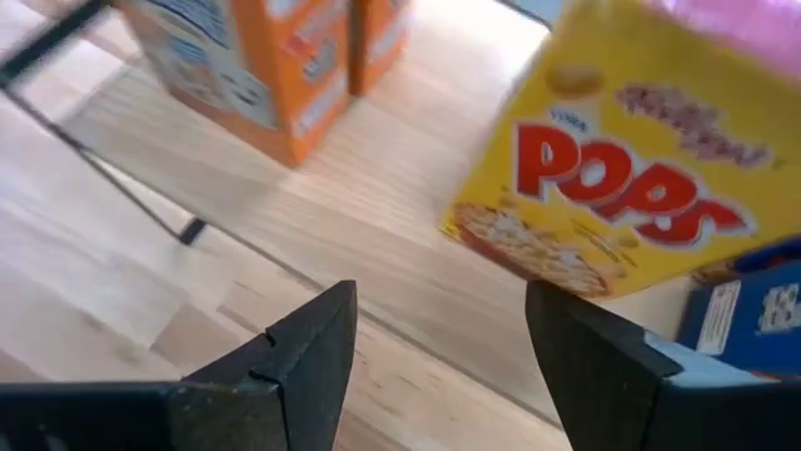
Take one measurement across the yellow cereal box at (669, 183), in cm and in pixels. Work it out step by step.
Actual span ≈ 6.9 cm
Edge pixels: (512, 96), (772, 241)
Span in pixels = √((772 − 512)² + (241 − 96)²) = 298 px
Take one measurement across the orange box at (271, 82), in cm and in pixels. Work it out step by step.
Actual span ≈ 7.9 cm
Edge pixels: (164, 82), (346, 82)
Span in pixels = 346 − 164 = 182 px
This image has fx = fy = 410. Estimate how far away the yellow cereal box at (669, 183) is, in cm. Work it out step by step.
Distance from the camera = focal length × actual span / span in pixels = 410 × 6.9 / 298 = 9.5 cm
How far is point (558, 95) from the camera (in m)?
0.09
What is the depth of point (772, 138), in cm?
7.5
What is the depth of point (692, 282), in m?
0.19
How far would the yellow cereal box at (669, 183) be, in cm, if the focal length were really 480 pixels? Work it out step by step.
Distance from the camera = focal length × actual span / span in pixels = 480 × 6.9 / 298 = 11.1 cm
